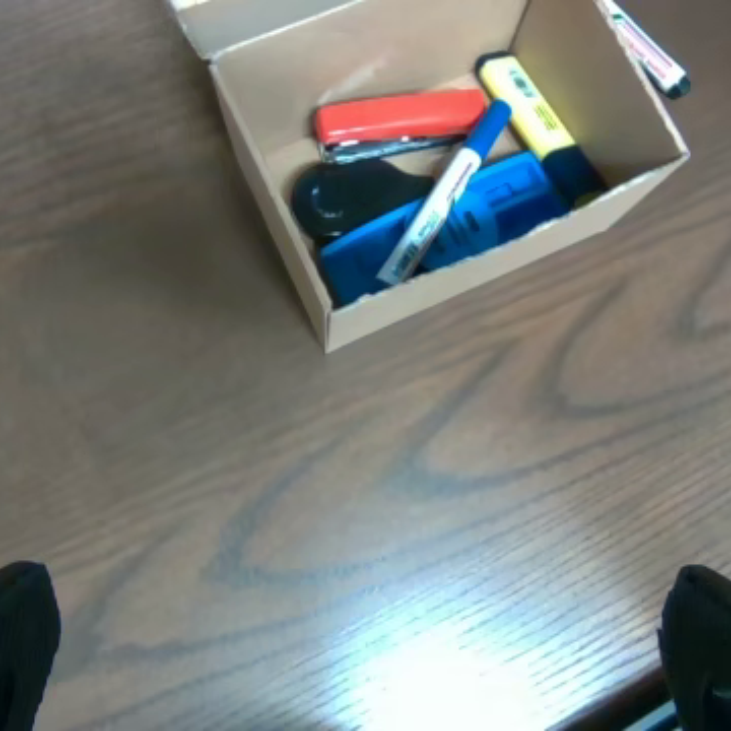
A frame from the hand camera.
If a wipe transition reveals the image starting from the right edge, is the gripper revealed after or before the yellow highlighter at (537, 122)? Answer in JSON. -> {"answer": "after"}
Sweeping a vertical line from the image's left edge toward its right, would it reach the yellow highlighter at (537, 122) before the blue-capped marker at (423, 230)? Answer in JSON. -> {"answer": "no"}
